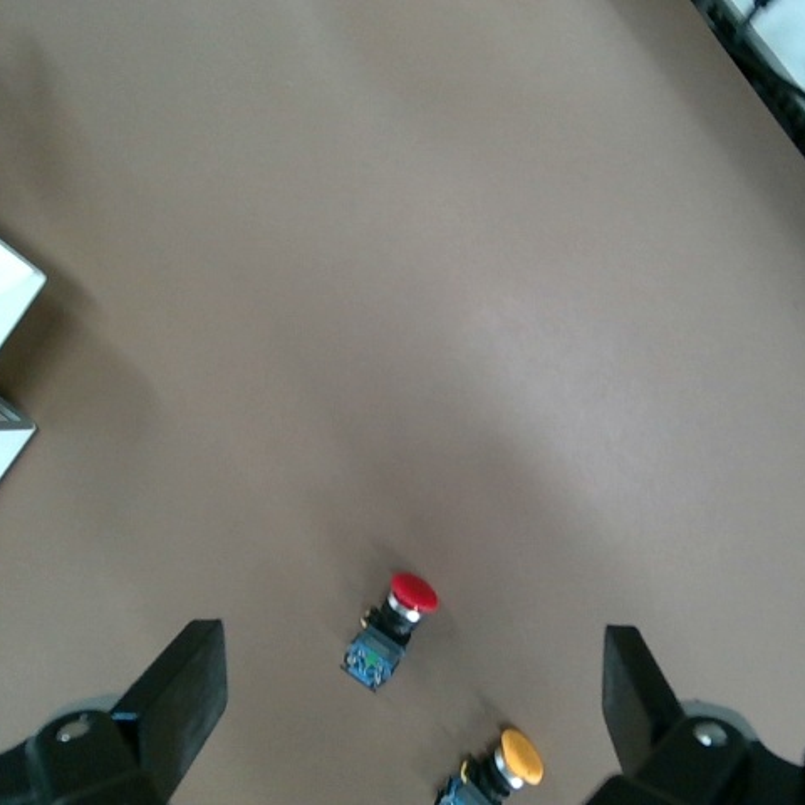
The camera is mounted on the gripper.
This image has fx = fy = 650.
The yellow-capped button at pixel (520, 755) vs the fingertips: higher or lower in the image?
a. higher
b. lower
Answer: b
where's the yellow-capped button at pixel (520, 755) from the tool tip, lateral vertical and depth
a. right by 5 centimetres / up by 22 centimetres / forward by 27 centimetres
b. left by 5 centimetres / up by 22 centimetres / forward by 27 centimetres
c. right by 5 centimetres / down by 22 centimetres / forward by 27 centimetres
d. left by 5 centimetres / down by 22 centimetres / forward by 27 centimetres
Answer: c
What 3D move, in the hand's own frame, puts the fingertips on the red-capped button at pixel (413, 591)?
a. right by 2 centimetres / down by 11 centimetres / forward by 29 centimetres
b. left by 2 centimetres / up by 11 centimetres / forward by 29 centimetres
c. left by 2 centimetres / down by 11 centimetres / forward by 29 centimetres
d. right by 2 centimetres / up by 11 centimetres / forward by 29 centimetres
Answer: c
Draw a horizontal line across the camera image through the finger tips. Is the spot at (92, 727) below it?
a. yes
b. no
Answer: a
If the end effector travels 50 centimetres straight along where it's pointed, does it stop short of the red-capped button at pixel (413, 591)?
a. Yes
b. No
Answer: b
